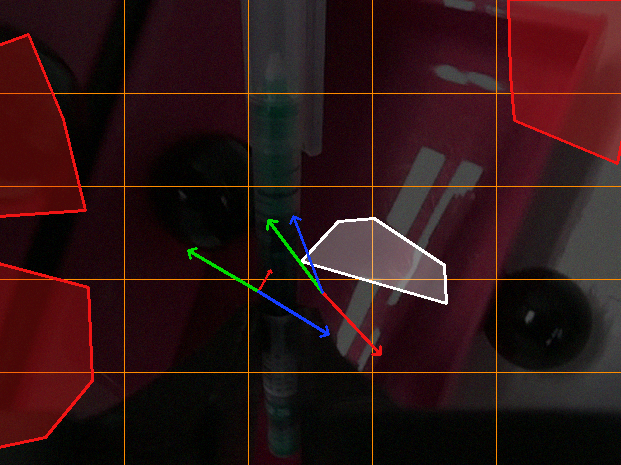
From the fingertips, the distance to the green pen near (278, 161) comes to 51 mm.
